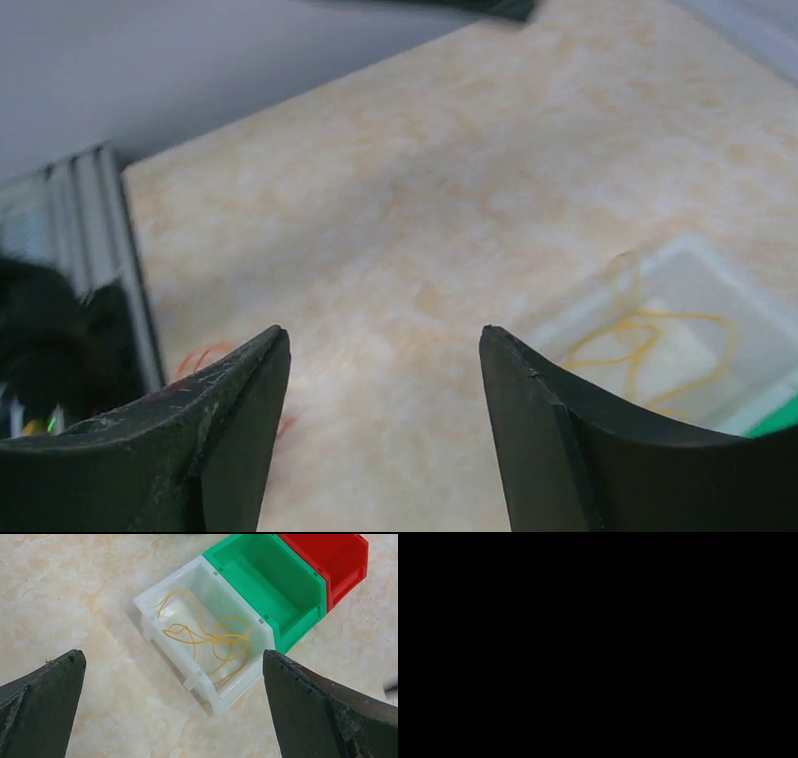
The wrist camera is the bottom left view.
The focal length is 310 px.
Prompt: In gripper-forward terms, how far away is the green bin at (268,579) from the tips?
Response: Estimated 301mm.

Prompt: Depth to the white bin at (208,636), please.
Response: It's about 465mm away.

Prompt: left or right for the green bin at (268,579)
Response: Right.

